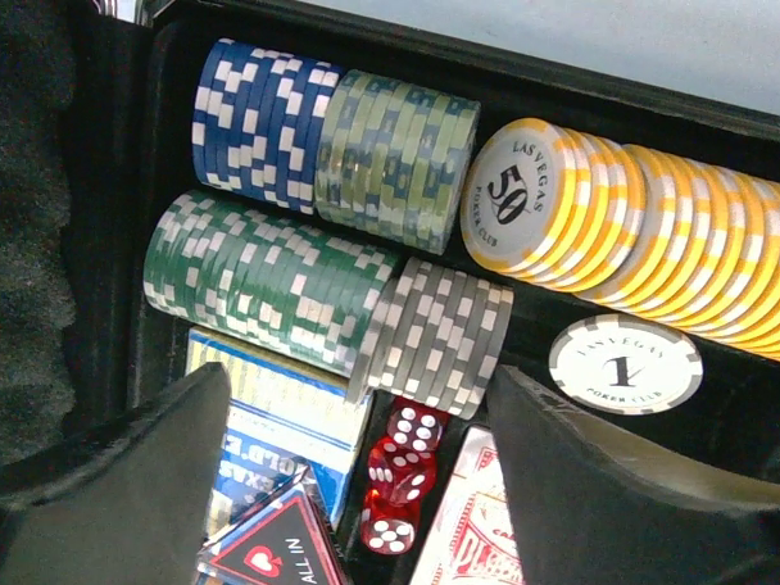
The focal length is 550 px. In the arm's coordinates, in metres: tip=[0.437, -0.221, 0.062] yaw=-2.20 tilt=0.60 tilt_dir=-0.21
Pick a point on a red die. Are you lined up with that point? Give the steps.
Red die: at (400, 467)
Where the gripper would land if it went straight down: (354, 371)
Offset right in the image ≈ 0.009 m
Offset up in the image ≈ -0.043 m
Image right, in the arm's axes = (cos(yaw), sin(yaw)) = (cos(-2.20), sin(-2.20)) = (-0.589, -0.808)
Image up, in the arm's axes = (-sin(yaw), cos(yaw)) = (0.808, -0.589)
Move = offset right · image right + offset up · image up = 0.009 · (-0.589, -0.808) + (-0.043) · (0.808, -0.589) = (-0.040, 0.018) m
Target = tip + move = (0.437, -0.221) + (-0.040, 0.018) = (0.397, -0.203) m
Length of the move = √((-0.040)² + 0.018²) = 0.044 m
Lined up (within 0.02 m)? 0.044 ≥ 0.02, so no
